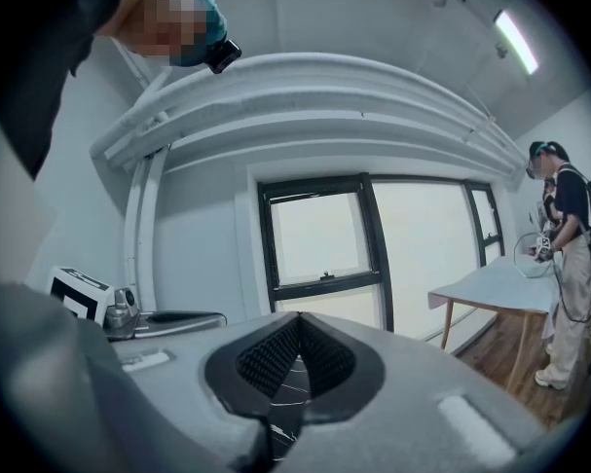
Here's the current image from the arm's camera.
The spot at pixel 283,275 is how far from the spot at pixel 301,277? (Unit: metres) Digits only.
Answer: 0.140
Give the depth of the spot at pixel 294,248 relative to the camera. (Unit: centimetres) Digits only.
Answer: 117.2
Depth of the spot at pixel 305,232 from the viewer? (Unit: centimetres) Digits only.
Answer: 118.7
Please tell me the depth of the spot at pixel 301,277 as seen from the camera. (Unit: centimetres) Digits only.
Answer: 114.2
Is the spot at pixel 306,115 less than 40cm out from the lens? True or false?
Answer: False
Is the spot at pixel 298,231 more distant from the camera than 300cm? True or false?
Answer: False
